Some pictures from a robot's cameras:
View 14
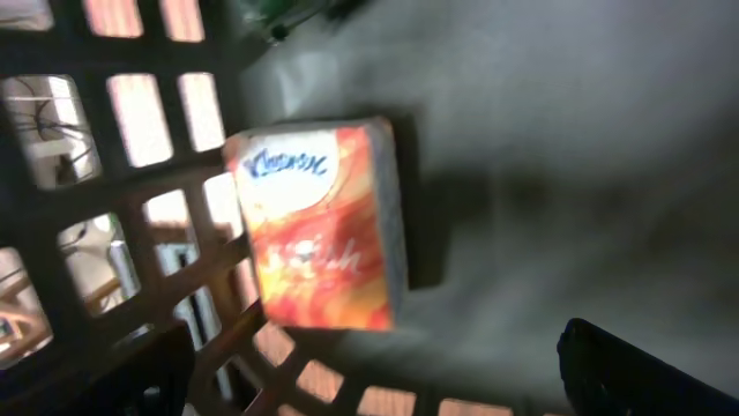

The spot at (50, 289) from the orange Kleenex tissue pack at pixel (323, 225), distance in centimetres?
Roughly 7.1 centimetres.
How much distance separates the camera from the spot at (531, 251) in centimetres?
Roughly 13.4 centimetres.
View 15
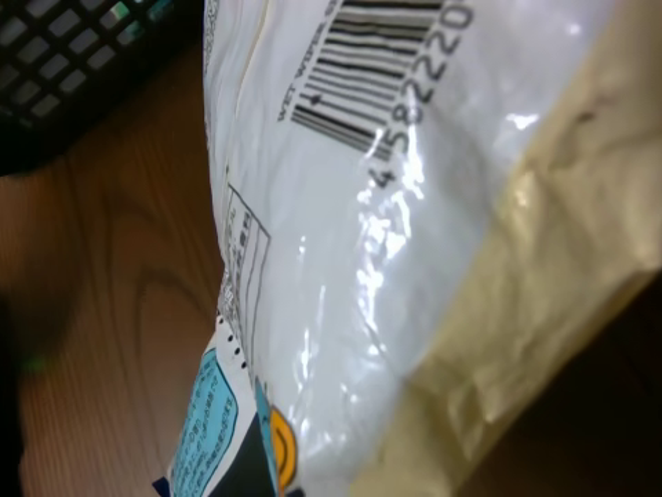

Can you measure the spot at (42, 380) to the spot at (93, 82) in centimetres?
Roughly 28.3 centimetres.
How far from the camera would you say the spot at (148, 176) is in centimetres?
Roughly 40.8 centimetres.
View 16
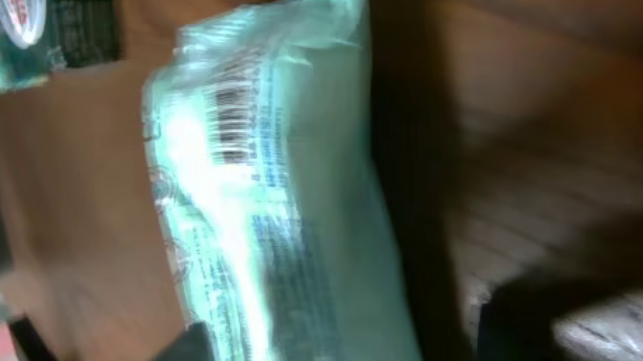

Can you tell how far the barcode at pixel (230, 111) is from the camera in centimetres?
Roughly 8.3 centimetres.
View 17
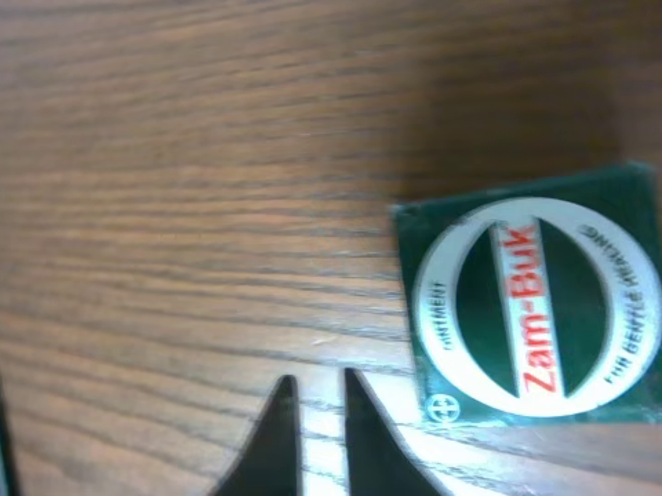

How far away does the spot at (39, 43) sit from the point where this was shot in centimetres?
Roughly 17.9 centimetres.
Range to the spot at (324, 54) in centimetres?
Roughly 14.9 centimetres.
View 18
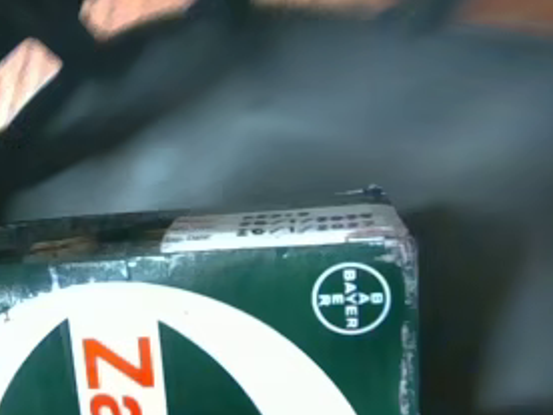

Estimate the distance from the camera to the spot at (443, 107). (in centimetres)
Roughly 14.8 centimetres.
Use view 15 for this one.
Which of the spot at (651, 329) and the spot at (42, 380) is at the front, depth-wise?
The spot at (651, 329).
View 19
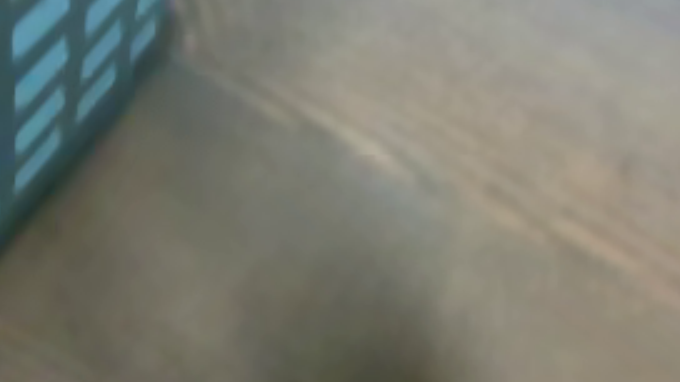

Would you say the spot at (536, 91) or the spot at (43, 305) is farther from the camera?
The spot at (536, 91).
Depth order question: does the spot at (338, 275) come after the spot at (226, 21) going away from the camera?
No.
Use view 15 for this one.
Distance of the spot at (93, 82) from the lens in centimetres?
Roughly 42.4 centimetres.
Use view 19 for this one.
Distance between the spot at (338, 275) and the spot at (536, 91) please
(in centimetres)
Roughly 16.7 centimetres.
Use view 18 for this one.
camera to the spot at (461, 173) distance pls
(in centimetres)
Roughly 14.7 centimetres.
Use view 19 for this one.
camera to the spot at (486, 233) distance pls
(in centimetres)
Roughly 37.3 centimetres.
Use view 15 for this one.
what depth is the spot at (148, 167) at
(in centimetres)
Roughly 41.2 centimetres.
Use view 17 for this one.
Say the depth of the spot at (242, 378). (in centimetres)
Roughly 16.6 centimetres.
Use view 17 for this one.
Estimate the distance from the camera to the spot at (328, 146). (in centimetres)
Roughly 15.1 centimetres.
